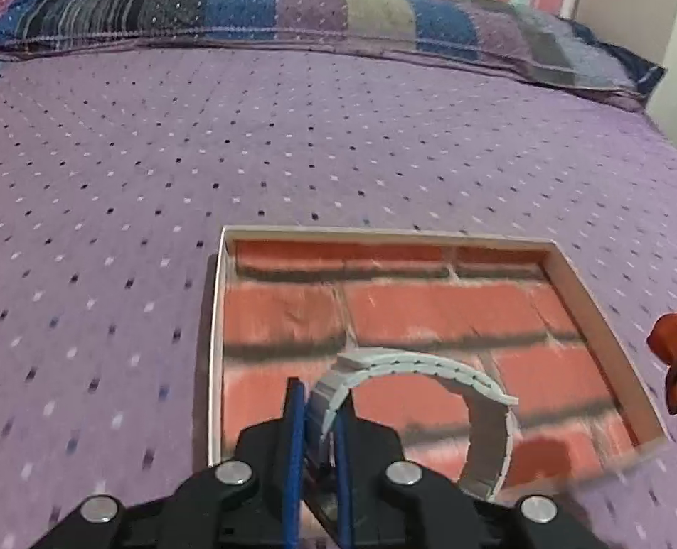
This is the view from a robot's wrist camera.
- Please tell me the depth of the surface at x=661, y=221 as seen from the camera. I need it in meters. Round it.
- 0.57 meters
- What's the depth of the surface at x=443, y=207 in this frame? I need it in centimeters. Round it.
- 49 centimeters
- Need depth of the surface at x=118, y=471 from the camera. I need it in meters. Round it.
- 0.22 meters
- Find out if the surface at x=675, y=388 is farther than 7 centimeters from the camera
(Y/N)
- Y
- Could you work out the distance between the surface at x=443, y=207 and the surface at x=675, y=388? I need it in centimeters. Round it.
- 35 centimeters
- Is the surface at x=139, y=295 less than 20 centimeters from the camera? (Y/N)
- N
